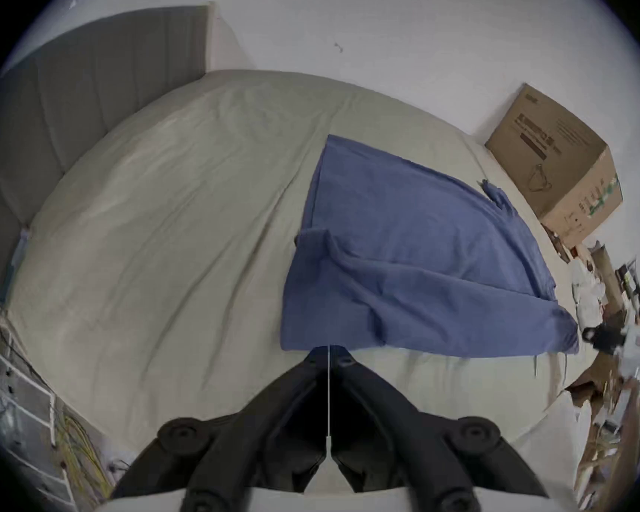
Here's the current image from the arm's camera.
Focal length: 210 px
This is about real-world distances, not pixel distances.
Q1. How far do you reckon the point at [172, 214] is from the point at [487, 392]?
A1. 16.9 inches.

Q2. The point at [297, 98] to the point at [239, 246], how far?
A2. 19.7 inches.

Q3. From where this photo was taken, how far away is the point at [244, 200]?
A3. 9.3 inches.

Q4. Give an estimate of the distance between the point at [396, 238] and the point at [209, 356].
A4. 9.4 inches.

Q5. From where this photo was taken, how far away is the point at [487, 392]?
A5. 6.4 inches.

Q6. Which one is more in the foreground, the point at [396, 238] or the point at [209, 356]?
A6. The point at [209, 356].

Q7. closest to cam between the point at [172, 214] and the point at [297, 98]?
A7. The point at [172, 214].

